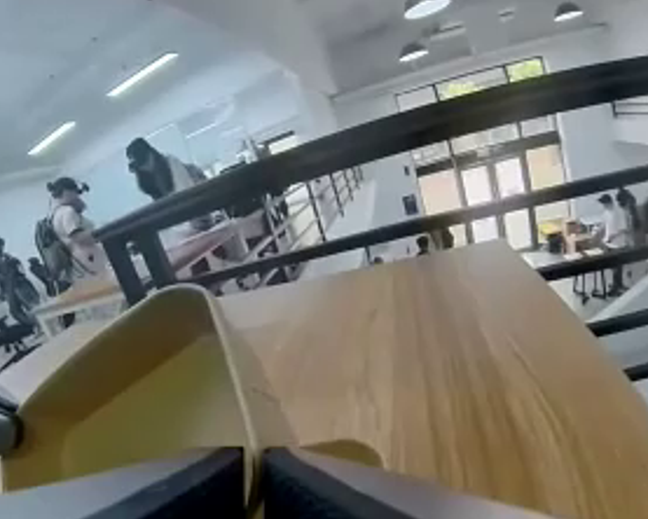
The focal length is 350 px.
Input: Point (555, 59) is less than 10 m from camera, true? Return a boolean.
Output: true
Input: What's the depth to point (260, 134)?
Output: approx. 5.73 m
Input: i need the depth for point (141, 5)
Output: approx. 3.59 m
